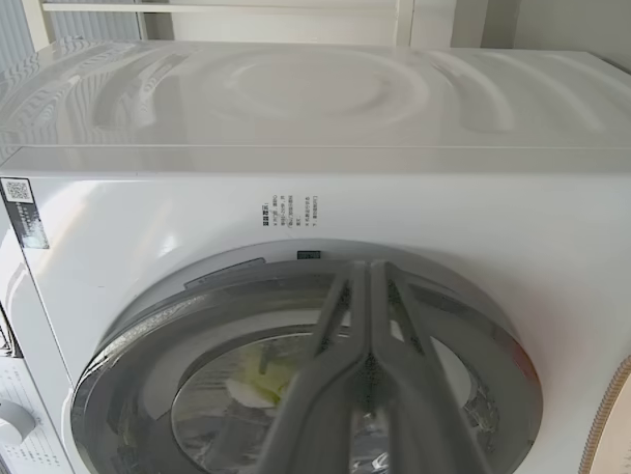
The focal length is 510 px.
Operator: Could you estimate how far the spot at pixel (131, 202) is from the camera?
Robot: about 37.8 cm
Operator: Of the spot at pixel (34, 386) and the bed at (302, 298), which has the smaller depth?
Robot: I can't spot any bed.
